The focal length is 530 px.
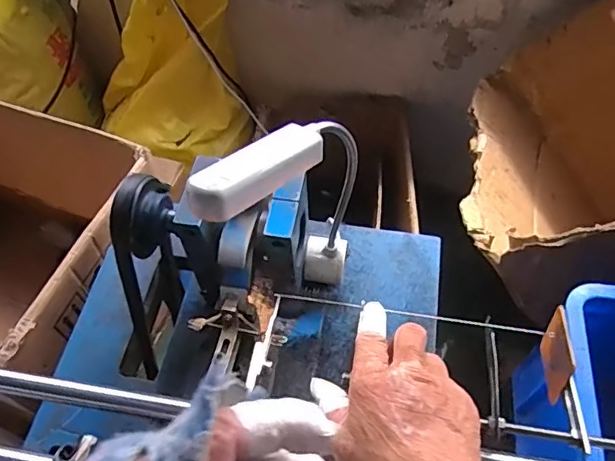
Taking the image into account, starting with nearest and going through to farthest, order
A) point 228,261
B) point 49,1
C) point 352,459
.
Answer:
point 352,459, point 228,261, point 49,1

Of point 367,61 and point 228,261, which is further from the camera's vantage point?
point 367,61

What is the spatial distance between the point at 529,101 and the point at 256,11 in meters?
0.543

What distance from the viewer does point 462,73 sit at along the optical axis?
1.043 m

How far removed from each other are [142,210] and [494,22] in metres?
0.781

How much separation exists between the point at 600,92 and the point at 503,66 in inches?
8.50

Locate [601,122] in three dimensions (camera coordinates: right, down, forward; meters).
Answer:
(0.552, -0.203, 1.002)

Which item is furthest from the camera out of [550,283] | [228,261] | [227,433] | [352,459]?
[550,283]

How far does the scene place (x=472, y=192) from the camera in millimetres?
811

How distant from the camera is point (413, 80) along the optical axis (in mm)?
1079

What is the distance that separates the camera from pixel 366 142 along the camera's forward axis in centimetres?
115.8

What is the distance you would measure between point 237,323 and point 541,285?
0.468 metres

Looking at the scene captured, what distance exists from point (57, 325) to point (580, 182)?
96.9 cm

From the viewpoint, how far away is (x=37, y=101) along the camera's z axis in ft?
3.561

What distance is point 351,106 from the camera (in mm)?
1135

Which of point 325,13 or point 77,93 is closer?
point 325,13

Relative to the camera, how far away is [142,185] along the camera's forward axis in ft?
1.328

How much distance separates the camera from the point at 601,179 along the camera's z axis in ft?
3.475

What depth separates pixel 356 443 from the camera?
28.4 centimetres

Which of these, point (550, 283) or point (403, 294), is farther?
point (550, 283)

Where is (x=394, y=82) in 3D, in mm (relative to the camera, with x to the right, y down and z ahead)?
(178, -303, 1091)

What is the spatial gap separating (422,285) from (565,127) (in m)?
0.687

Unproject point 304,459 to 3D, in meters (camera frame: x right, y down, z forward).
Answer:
(-0.001, 0.082, 0.193)
